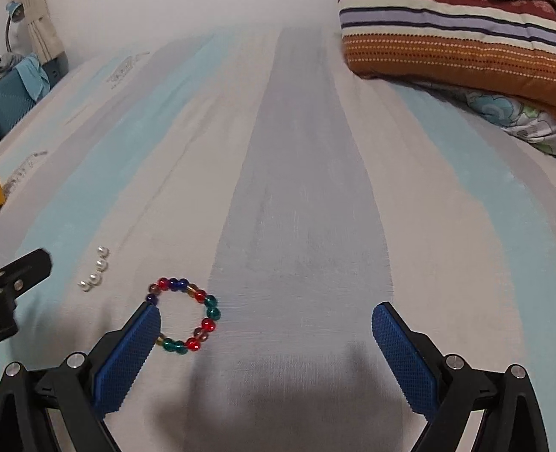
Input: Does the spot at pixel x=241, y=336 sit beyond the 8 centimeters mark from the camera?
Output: yep
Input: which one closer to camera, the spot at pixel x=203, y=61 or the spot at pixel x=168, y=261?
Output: the spot at pixel x=168, y=261
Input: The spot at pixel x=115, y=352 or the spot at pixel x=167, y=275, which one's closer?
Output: the spot at pixel x=115, y=352
